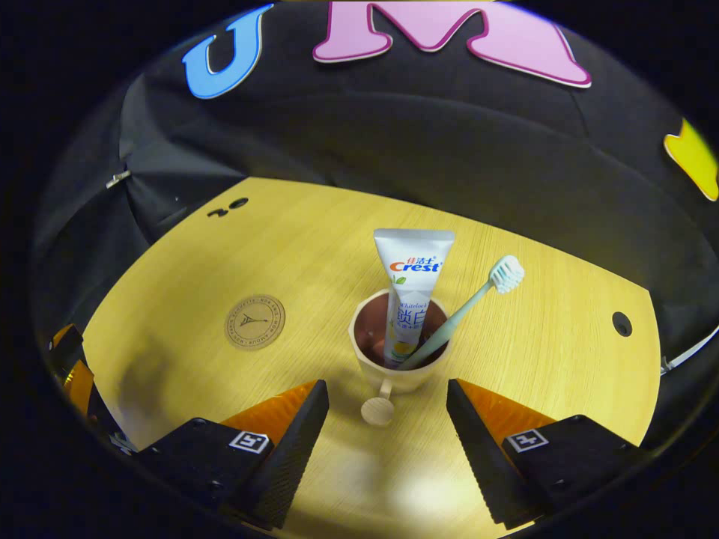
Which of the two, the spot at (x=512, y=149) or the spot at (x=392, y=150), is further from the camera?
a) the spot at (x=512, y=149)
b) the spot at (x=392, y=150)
b
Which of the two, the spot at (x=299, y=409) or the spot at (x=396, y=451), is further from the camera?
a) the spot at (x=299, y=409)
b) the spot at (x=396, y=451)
b
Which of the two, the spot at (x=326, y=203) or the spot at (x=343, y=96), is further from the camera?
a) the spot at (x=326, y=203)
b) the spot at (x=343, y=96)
a
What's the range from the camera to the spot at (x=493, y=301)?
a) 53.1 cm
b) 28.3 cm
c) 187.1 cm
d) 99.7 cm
b
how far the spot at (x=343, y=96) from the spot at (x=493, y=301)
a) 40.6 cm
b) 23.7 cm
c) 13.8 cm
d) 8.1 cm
a
